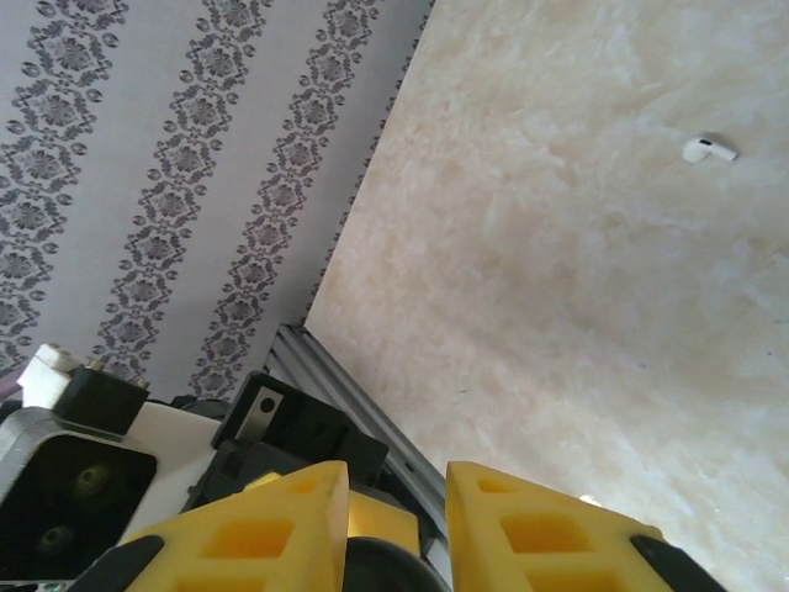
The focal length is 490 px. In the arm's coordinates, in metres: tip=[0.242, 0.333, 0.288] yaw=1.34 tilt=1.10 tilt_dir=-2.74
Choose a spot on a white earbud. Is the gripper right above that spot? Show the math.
White earbud: at (697, 148)
Where the gripper would land: (780, 478)
Offset right in the image ≈ 0.005 m (measured parallel to the ground, though from here the point appears left of the landing spot)
Offset up in the image ≈ 0.209 m
Image right, in the arm's axes = (cos(yaw), sin(yaw)) = (cos(1.34), sin(1.34)) = (0.229, 0.973)
Image up, in the arm's axes = (-sin(yaw), cos(yaw)) = (-0.973, 0.229)
Move = offset right × image right + offset up × image up = 0.005 × (0.229, 0.973) + 0.209 × (-0.973, 0.229) = (-0.202, 0.053) m
Goal = tip + move = (0.242, 0.333) + (-0.202, 0.053) = (0.040, 0.386) m
Distance to move = √((-0.202)² + 0.053²) = 0.209 m
Lined up (within 0.02 m)? 0.209 ≥ 0.02, so no
